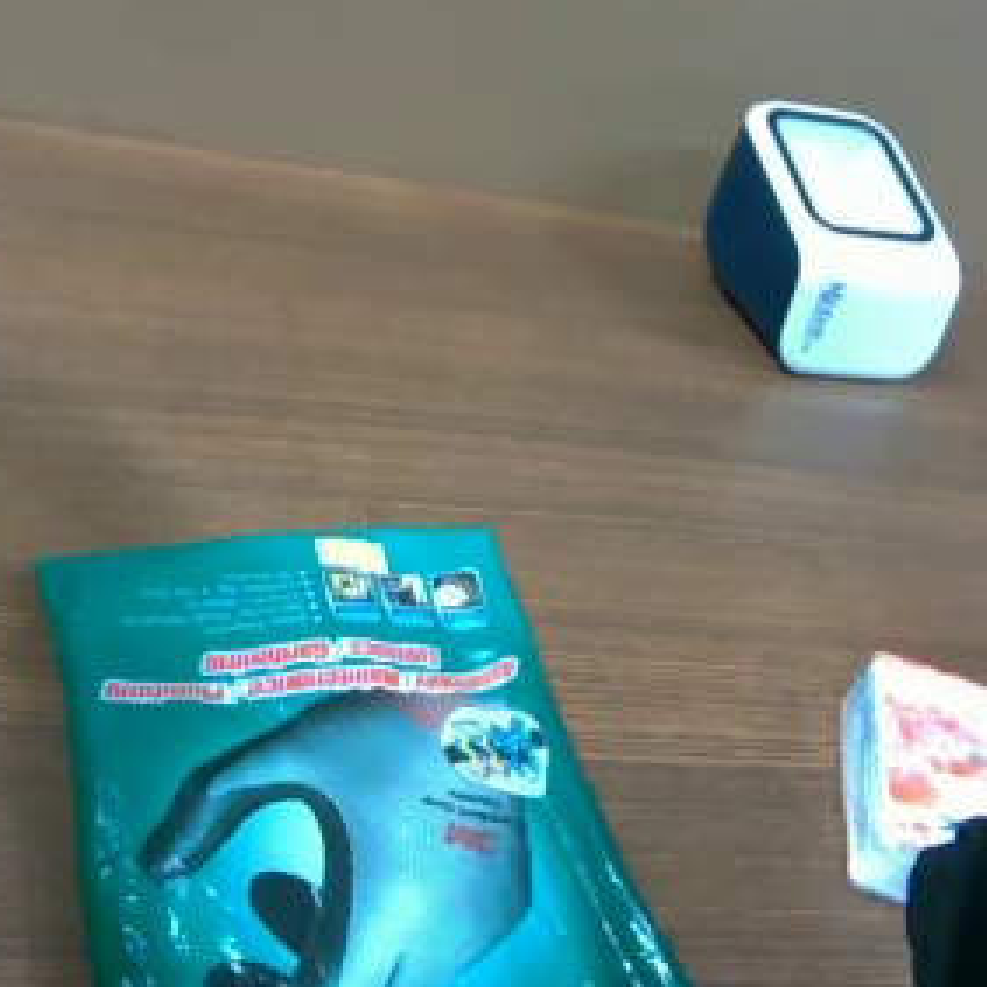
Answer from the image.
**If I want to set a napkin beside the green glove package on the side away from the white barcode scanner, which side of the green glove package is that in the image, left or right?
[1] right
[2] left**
2

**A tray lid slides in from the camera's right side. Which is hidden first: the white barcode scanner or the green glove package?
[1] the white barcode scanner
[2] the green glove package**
1

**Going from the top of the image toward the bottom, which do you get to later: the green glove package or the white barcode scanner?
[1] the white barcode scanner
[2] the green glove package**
2

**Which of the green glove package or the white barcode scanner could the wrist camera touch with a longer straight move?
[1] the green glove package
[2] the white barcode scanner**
2

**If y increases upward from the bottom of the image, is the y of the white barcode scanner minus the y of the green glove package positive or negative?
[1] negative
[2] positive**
2

